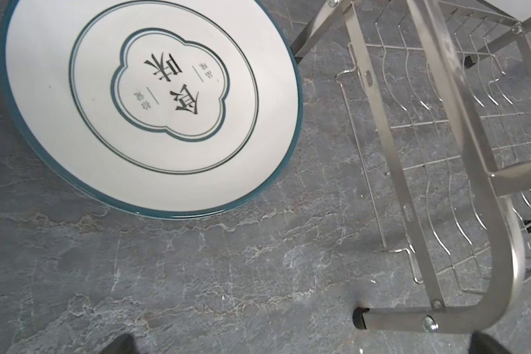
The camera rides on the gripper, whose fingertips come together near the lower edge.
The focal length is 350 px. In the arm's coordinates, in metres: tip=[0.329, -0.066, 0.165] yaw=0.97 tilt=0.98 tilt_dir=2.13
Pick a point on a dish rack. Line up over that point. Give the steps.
Dish rack: at (475, 183)
Spot straight below the gripper: (172, 327)
Gap right in the image ≈ 0.119 m
Gap up in the image ≈ 0.066 m
Image right, in the arm's axes = (cos(yaw), sin(yaw)) = (cos(0.97), sin(0.97)) = (0.565, 0.825)
Image up, in the arm's axes = (-sin(yaw), cos(yaw)) = (-0.825, 0.565)
Move = gap right × image right + gap up × image up = 0.119 × (0.565, 0.825) + 0.066 × (-0.825, 0.565) = (0.013, 0.135) m
New position = tip + move = (0.329, -0.066) + (0.013, 0.135) = (0.342, 0.069) m
Distance to move = √(0.013² + 0.135²) = 0.136 m
Lined up to begin with (within 0.02 m)? 0.136 ≥ 0.02, so no
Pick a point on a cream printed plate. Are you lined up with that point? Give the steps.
Cream printed plate: at (153, 94)
Spot straight below the gripper: (172, 327)
Gap right in the image ≈ -0.034 m
Gap up in the image ≈ 0.143 m
Image right, in the arm's axes = (cos(yaw), sin(yaw)) = (cos(0.97), sin(0.97)) = (0.565, 0.825)
Image up, in the arm's axes = (-sin(yaw), cos(yaw)) = (-0.825, 0.565)
Move = gap right × image right + gap up × image up = -0.034 × (0.565, 0.825) + 0.143 × (-0.825, 0.565) = (-0.137, 0.053) m
New position = tip + move = (0.329, -0.066) + (-0.137, 0.053) = (0.192, -0.013) m
Distance to move = √((-0.137)² + 0.053²) = 0.147 m
Lined up (within 0.02 m)? 0.147 ≥ 0.02, so no
